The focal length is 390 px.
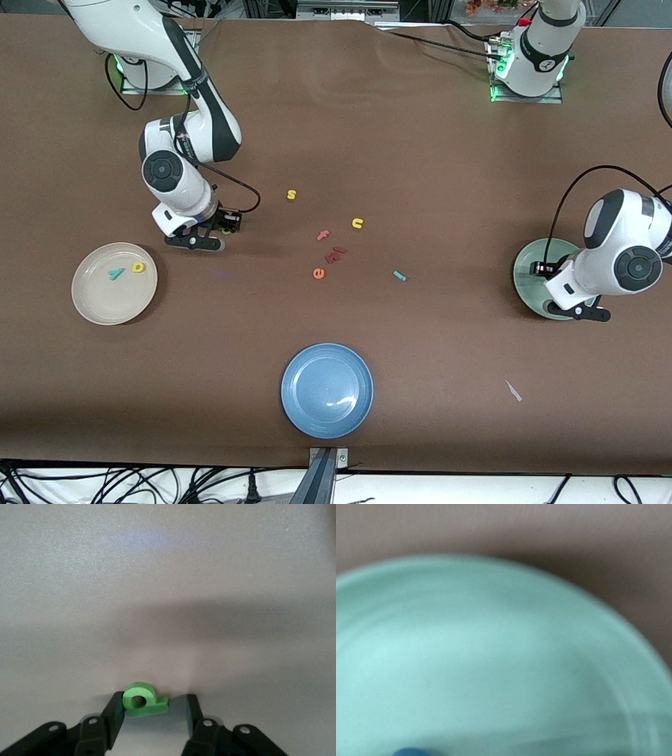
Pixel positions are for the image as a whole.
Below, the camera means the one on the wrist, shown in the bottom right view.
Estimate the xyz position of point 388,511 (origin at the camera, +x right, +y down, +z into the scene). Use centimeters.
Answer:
(-4.5, -4.6, 16.2)

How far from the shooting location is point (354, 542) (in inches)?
6.53

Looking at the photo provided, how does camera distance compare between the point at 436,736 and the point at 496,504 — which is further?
the point at 436,736

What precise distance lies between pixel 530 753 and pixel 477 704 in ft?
0.110

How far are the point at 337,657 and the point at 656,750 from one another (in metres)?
0.141

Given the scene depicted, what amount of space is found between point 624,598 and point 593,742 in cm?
6.5

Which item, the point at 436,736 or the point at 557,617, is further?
the point at 436,736

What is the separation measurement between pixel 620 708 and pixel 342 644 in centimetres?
12.0

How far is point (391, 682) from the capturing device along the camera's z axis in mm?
174

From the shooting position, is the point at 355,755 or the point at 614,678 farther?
the point at 355,755

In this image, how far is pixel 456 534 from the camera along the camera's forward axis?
0.530 ft

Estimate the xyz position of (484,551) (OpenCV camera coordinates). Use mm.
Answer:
(-8, -31, 162)

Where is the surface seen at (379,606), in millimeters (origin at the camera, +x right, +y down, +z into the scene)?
(-49, -9, 159)

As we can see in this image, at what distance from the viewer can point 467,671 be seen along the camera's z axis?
0.169 metres

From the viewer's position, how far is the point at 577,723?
17.0cm

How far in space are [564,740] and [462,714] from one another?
0.157 feet

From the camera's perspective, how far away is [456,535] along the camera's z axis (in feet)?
0.530

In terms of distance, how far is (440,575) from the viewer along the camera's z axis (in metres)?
0.149

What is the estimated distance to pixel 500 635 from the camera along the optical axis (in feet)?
0.535

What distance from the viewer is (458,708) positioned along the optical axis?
175 millimetres

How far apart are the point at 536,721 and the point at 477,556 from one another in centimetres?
7.6
